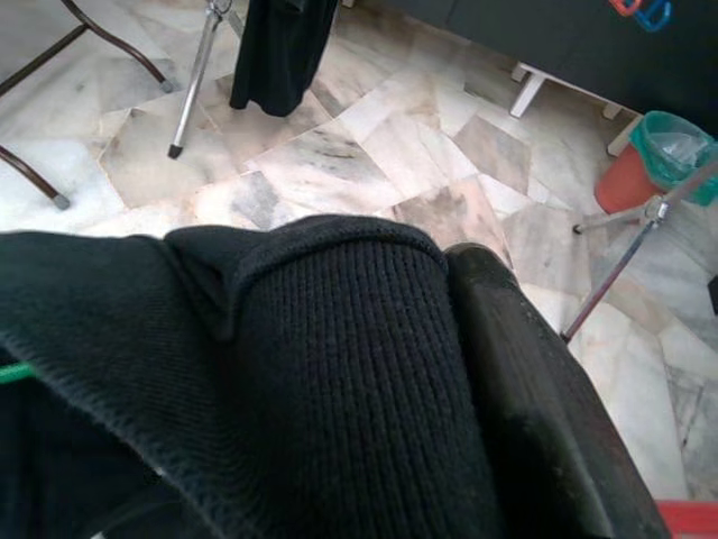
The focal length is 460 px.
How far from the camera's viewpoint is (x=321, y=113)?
4.562ft

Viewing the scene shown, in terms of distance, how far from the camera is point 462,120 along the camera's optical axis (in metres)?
1.558

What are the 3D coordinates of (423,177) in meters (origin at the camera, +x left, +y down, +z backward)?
(-0.189, -0.260, -1.350)

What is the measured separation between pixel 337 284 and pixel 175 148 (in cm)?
120.4

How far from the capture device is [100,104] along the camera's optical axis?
1185 mm

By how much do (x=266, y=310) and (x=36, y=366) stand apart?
3.1cm

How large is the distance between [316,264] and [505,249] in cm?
127.7

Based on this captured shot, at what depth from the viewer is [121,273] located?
0.086 m

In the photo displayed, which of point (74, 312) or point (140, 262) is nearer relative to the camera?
point (74, 312)

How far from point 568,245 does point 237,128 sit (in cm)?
101.5

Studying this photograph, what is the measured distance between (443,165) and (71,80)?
3.479ft

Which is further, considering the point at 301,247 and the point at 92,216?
the point at 92,216

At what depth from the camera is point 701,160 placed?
1350mm

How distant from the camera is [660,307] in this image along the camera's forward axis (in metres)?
1.316

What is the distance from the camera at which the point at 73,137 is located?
110.8cm

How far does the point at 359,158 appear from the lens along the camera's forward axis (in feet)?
4.338

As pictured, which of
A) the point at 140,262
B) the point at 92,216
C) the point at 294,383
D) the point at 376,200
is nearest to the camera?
the point at 294,383

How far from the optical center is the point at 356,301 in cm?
6.3

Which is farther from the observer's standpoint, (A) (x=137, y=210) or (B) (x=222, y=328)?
(A) (x=137, y=210)

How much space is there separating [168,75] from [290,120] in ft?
1.214

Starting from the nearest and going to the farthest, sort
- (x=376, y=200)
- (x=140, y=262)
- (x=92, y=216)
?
(x=140, y=262) → (x=92, y=216) → (x=376, y=200)

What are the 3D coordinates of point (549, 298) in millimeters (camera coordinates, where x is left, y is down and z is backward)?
(-508, 86, -1222)

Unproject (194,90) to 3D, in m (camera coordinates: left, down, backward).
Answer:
(0.400, -0.425, -1.101)
